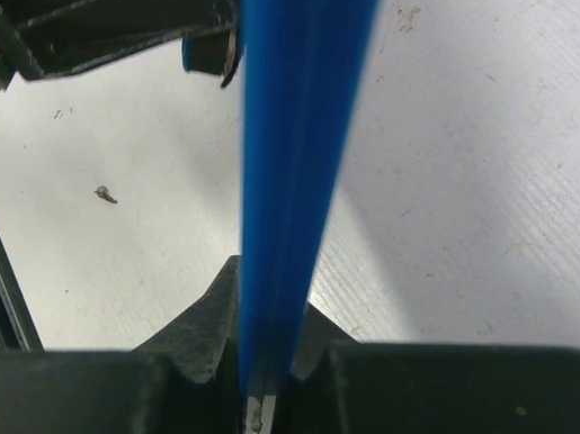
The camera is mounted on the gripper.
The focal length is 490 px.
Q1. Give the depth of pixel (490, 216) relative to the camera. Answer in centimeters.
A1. 25.6 centimeters.

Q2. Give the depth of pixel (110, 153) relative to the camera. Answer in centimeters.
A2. 36.4 centimeters.

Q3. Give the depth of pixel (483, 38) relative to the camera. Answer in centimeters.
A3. 26.7 centimeters.

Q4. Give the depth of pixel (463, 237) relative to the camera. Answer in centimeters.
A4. 26.0 centimeters.

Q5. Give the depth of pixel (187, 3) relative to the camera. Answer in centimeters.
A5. 17.6 centimeters.

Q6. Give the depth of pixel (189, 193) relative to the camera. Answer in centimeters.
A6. 33.2 centimeters.

